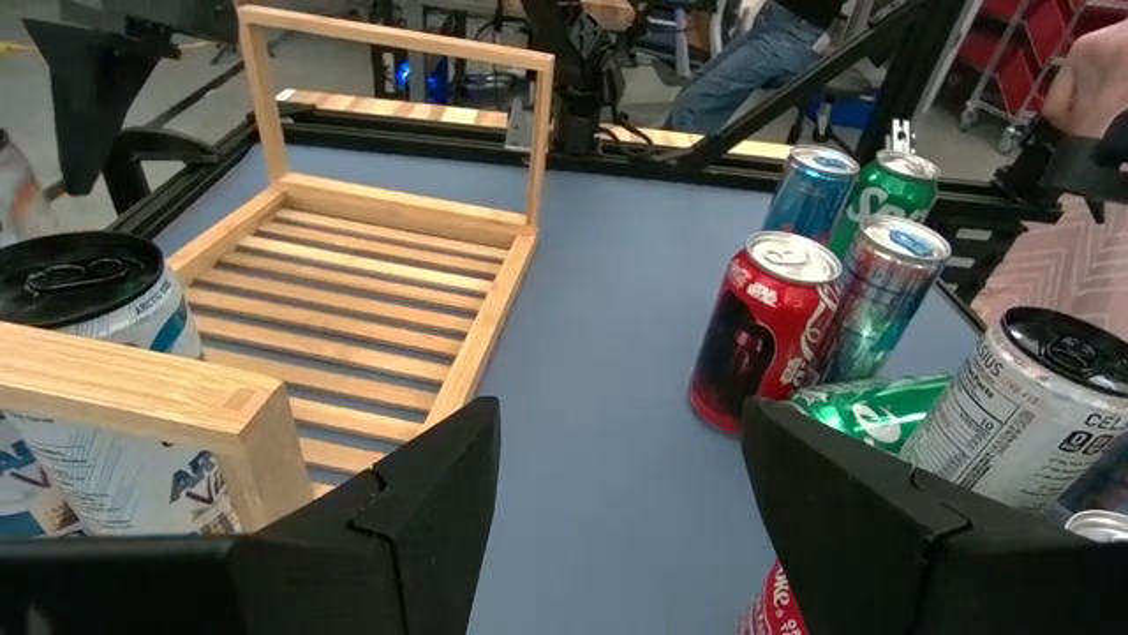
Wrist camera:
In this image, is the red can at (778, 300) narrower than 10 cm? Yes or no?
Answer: yes
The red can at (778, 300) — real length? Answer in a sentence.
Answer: Lengthwise, the red can at (778, 300) comes in at around 12.8 cm.
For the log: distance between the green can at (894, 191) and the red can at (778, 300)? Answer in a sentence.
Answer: The red can at (778, 300) lies at a distance from the green can at (894, 191) of about 22.4 cm.
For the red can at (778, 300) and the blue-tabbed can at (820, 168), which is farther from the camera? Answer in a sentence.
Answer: Ranking the red can at (778, 300) and the blue-tabbed can at (820, 168) by depth, the farther comes out as the blue-tabbed can.
